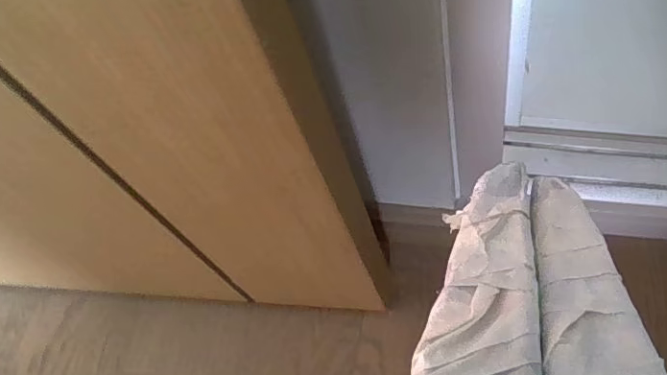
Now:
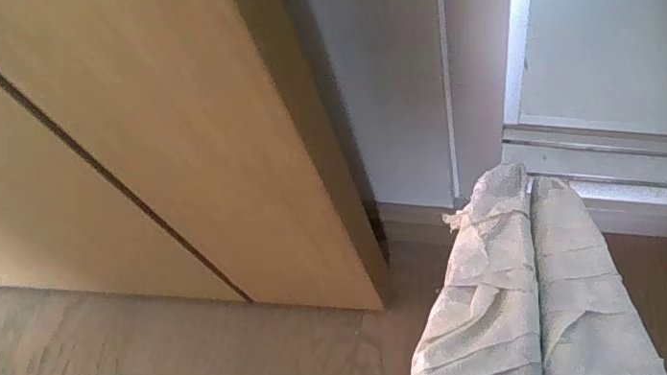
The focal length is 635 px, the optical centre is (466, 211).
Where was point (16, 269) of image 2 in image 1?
[18, 268]
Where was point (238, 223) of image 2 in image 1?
[240, 223]
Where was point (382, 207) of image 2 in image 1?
[383, 208]
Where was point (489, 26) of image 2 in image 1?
[492, 27]
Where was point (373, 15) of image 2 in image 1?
[377, 16]
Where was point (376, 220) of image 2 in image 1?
[377, 221]
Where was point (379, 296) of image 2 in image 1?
[380, 297]
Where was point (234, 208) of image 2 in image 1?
[237, 207]
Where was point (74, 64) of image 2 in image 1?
[80, 63]
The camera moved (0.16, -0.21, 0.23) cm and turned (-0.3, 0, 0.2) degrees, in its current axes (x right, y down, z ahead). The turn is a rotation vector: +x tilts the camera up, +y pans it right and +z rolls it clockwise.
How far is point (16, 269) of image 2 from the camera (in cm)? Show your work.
Same point in image 1: (18, 268)
Lens distortion: small
Without the rotation = (18, 268) rotated by (0.3, 0, -0.2) degrees = (18, 266)
Parallax in y = 266 - 269 = -3 px, too small to triangulate
Depth by eye ≈ 67.0 cm
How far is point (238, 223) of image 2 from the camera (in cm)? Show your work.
Same point in image 1: (240, 223)
Lens distortion: small
Without the rotation = (240, 223) rotated by (0.3, 0, -0.2) degrees = (240, 220)
Parallax in y = 220 - 223 = -3 px, too small to triangulate
Depth by eye ≈ 51.9 cm
